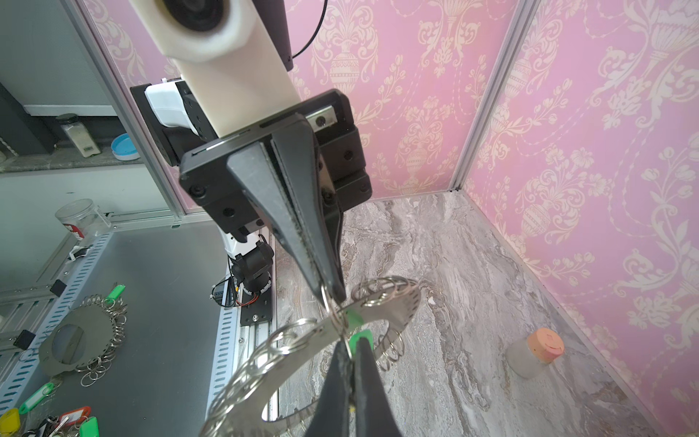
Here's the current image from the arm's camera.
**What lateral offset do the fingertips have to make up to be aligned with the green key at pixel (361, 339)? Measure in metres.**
right by 0.005 m

